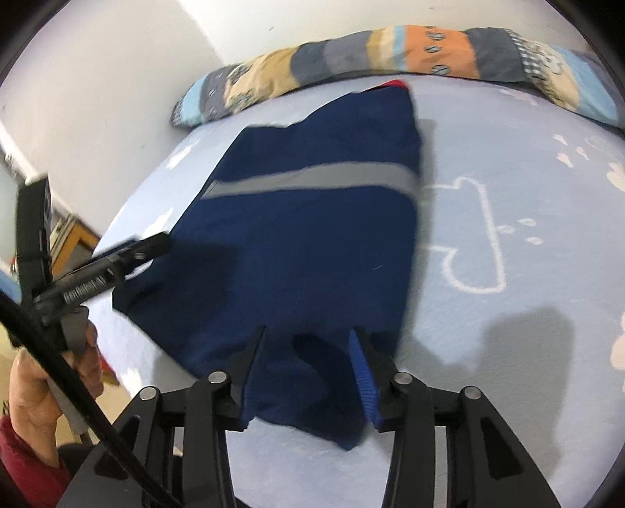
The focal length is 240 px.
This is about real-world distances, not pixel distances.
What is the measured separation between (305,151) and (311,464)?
0.904 ft

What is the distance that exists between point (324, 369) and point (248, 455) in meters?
0.094

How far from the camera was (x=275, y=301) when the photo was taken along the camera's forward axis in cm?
15.6

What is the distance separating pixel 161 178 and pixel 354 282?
2.422 ft

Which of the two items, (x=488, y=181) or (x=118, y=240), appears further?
(x=118, y=240)

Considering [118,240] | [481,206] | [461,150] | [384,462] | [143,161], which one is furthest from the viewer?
[143,161]

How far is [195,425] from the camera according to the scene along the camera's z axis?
51mm

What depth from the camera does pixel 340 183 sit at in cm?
18.5

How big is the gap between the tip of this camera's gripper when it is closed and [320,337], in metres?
0.014

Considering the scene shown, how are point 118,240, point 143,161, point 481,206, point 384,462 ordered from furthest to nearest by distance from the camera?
point 143,161 → point 118,240 → point 481,206 → point 384,462

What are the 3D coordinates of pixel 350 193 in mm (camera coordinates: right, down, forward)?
(32, -58, 176)

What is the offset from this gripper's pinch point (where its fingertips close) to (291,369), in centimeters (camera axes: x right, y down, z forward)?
(-1.1, 2.5, 0.9)

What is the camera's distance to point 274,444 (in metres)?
0.134

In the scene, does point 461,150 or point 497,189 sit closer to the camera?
point 497,189

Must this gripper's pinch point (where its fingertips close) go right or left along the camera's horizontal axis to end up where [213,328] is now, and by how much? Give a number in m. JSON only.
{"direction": "left", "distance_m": 0.072}

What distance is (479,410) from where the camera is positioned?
2.07 inches

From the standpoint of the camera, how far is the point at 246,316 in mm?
160

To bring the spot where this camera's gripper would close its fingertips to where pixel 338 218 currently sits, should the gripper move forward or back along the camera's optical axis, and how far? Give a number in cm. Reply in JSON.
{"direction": "forward", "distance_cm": 4.0}

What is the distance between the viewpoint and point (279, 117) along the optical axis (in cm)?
47.4

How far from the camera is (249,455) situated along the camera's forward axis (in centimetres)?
13.4

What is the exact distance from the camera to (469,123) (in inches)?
9.36

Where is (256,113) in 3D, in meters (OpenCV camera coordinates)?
(-0.149, -0.454, 0.579)

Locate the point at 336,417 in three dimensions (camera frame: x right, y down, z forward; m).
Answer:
(0.016, 0.087, 0.121)

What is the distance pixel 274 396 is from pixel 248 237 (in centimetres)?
12.4

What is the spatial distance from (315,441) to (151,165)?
1.071 m

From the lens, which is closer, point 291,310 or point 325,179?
point 291,310
